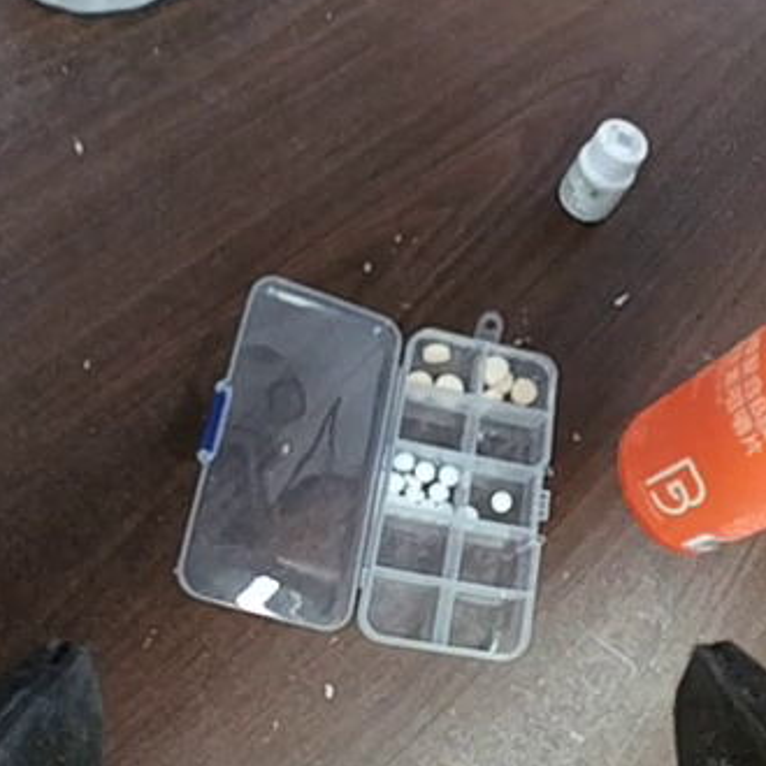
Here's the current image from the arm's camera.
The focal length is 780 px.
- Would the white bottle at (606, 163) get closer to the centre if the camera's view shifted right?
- Yes
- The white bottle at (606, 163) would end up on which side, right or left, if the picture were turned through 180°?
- Left
